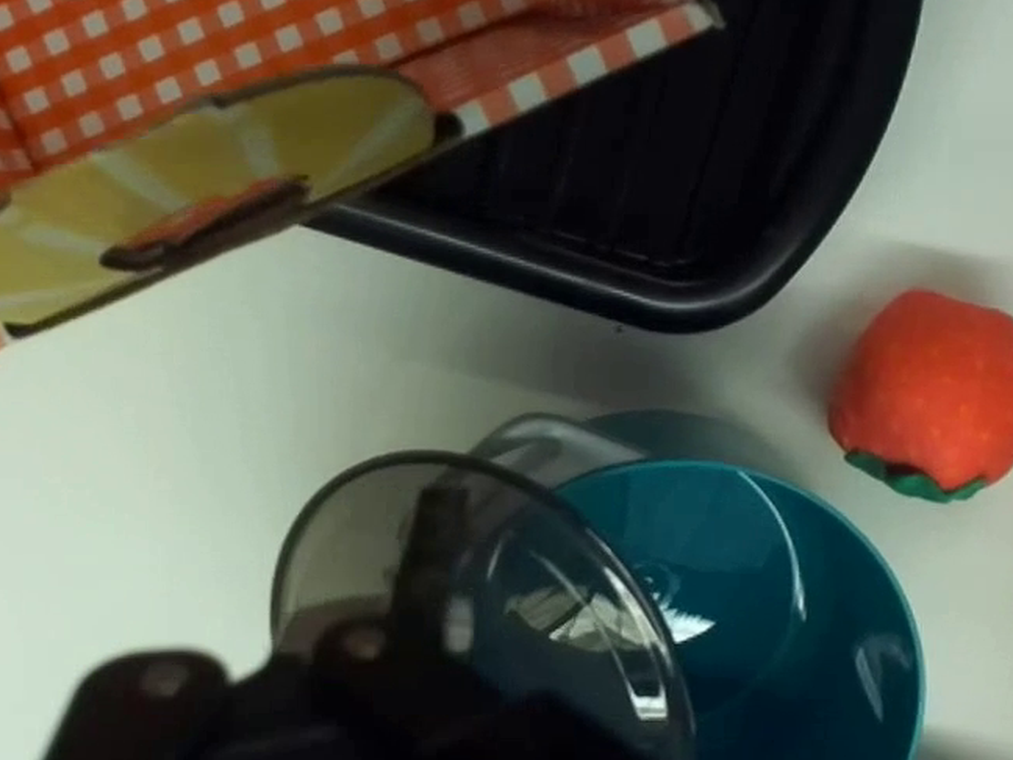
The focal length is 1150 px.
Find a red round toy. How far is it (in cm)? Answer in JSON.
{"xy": [941, 383], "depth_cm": 28.5}
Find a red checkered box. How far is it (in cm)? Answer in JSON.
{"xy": [219, 3], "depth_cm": 27.3}
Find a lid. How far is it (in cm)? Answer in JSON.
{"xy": [535, 610], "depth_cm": 24.2}
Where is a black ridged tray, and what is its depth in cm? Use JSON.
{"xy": [626, 196], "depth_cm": 32.0}
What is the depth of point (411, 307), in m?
0.325
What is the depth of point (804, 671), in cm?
31.4
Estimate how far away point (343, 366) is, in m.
0.327
